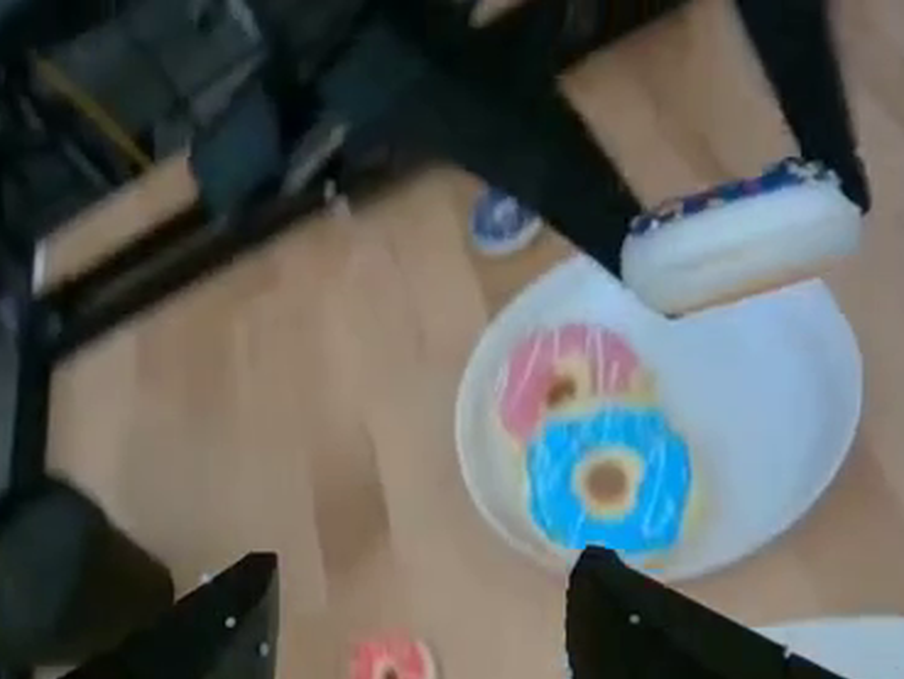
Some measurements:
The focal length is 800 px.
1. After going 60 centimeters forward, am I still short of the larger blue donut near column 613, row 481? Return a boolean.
false
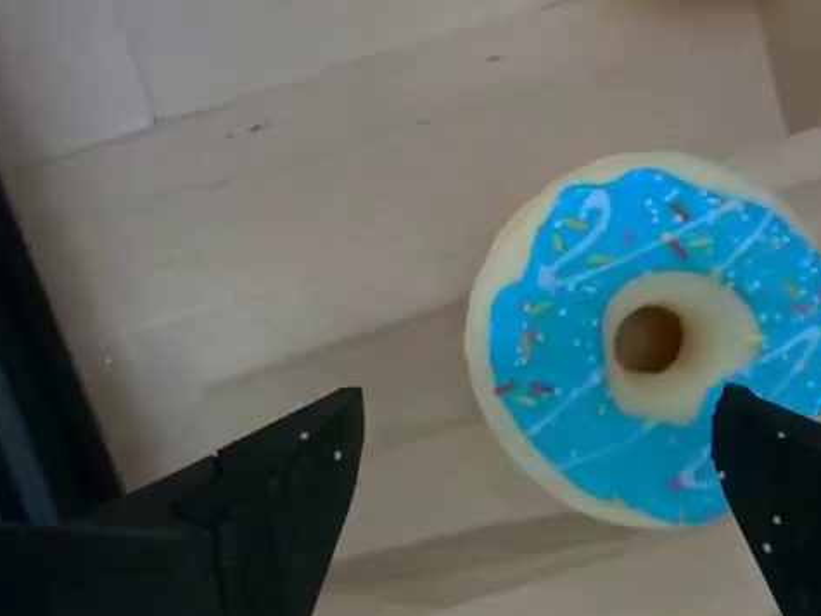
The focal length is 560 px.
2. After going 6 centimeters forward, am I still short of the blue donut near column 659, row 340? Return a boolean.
false
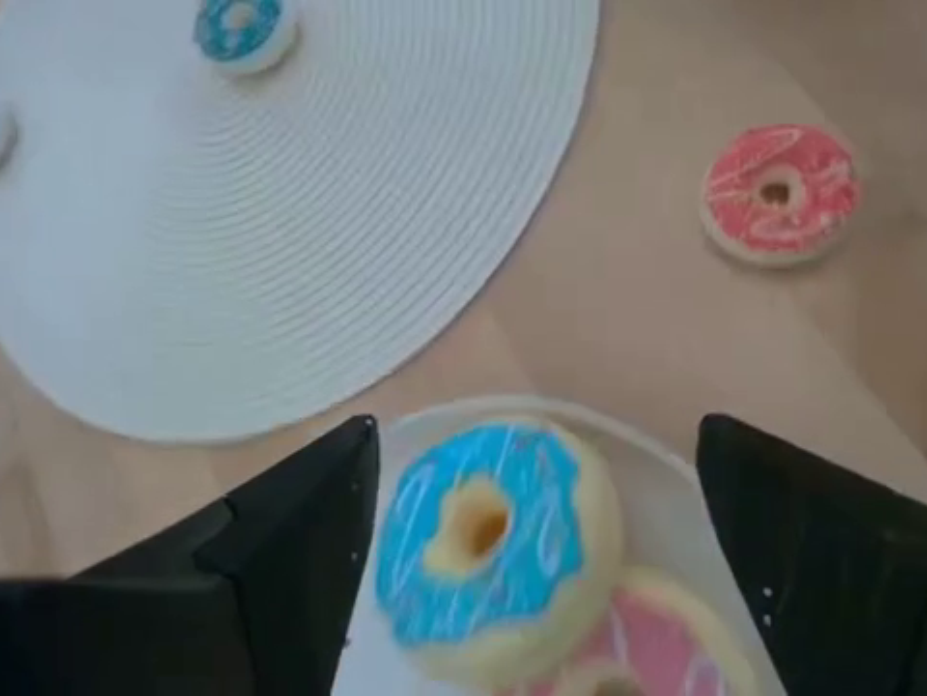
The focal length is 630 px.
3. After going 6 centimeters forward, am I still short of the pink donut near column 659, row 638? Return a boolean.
false
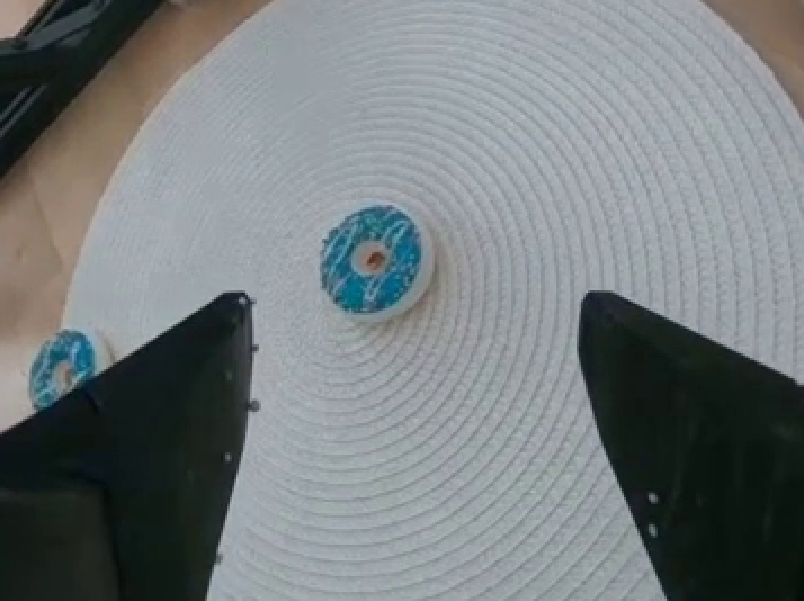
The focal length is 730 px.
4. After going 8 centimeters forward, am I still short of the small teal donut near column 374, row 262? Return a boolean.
true
